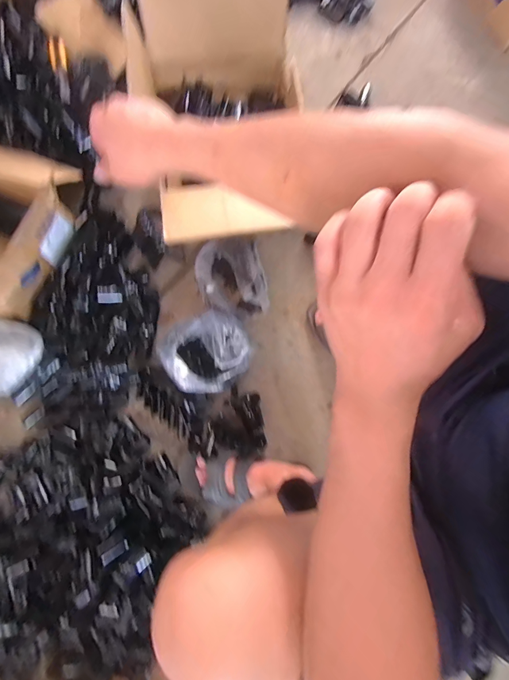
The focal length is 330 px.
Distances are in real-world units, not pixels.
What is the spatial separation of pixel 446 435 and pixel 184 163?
0.43 meters

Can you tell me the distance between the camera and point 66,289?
74.3cm

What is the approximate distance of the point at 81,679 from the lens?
0.64 meters

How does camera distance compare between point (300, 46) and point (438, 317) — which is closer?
point (438, 317)

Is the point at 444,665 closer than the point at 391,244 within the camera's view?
No

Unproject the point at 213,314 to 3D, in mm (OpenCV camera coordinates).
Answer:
(-89, -55, 718)

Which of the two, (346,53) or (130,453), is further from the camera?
(346,53)

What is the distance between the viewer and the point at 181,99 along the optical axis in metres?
0.76

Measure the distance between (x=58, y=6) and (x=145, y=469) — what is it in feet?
3.79

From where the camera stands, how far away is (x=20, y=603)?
0.61 m

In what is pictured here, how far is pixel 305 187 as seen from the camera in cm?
25.3

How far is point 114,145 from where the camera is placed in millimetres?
342

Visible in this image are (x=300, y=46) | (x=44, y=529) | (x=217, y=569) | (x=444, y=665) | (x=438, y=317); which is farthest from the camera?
(x=300, y=46)

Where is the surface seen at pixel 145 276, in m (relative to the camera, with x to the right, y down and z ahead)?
(-0.262, -0.153, 0.788)

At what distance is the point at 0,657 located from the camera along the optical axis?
61.6 cm

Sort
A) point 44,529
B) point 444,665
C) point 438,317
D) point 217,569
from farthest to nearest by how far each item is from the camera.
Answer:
point 44,529, point 444,665, point 217,569, point 438,317

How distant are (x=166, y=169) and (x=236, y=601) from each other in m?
0.38

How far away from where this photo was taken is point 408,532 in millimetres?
232

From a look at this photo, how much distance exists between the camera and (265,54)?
0.75 m

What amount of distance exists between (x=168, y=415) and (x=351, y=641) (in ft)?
1.85

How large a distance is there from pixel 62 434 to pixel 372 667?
2.295ft

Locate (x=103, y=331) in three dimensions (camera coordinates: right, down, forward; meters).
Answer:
(-0.341, -0.020, 0.740)

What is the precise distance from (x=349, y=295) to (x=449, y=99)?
1105 mm
